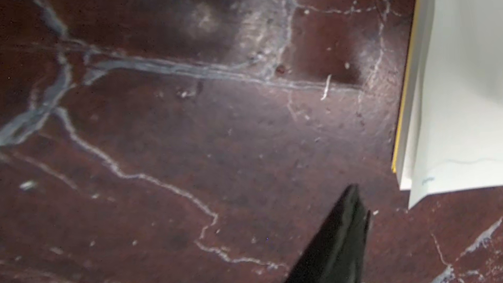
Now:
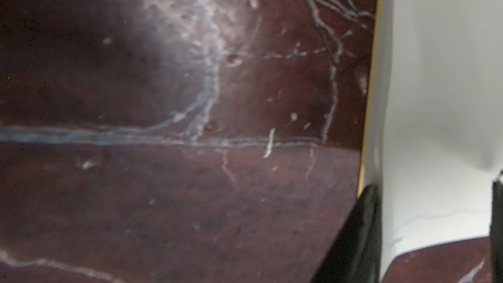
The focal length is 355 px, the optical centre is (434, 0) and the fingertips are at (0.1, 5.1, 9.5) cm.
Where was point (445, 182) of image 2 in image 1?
[472, 130]
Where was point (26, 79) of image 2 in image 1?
[150, 18]
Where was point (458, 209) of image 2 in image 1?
[483, 157]
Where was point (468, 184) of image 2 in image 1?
[492, 133]
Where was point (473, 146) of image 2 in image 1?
[497, 98]
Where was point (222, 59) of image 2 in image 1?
[295, 11]
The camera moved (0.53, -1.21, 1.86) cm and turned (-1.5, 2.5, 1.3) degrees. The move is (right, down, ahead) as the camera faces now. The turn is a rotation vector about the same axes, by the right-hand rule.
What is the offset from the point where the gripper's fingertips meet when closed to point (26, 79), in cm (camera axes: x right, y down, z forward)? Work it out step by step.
Same point in image 1: (150, 18)
Lens distortion: small
Corrected for the turn = (150, 18) rotated by (1.5, -2.5, -1.3) degrees = (124, 16)
Disparity in x = 124 - 26 = 98 px
Pixels from centre = 124 - 434 = -310 px
Depth = (focal length * move right - pixels from centre * move ahead) / disparity = (355 * 0.53 - (-310) * 1.86) / 98 = (188.15 - (-576.6)) / 98 = 764.75 / 98 = 7.8 cm
Right of the camera = (x - centre x) * depth / focal length = (26 - 434) * 7.8 / 355 = -9.0 cm
Down from the camera = (y - centre y) * depth / focal length = (79 - 0) * 7.8 / 355 = 1.7 cm
Offset = (right, down, depth) - fingertips = (-9.0, 1.7, 7.8) - (0.1, 5.1, 9.5) = (-9.1, -3.4, -1.7) cm
Between the fingers? no
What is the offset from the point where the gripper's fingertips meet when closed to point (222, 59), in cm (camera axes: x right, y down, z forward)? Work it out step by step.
Same point in image 1: (295, 11)
Lens distortion: small
Corrected for the turn = (295, 11) rotated by (1.5, -2.5, -1.3) degrees = (277, 5)
Disparity in x = 277 - 222 = 55 px
Pixels from centre = 277 - 434 = -157 px
Depth = (focal length * move right - pixels from centre * move ahead) / disparity = (355 * 0.53 - (-157) * 1.86) / 55 = (188.15 - (-292.02)) / 55 = 480.17 / 55 = 8.7 cm
Right of the camera = (x - centre x) * depth / focal length = (222 - 434) * 8.7 / 355 = -5.2 cm
Down from the camera = (y - centre y) * depth / focal length = (59 - 0) * 8.7 / 355 = 1.4 cm
Offset = (right, down, depth) - fingertips = (-5.2, 1.4, 8.7) - (0.1, 5.1, 9.5) = (-5.3, -3.7, -0.8) cm
Between the fingers? no
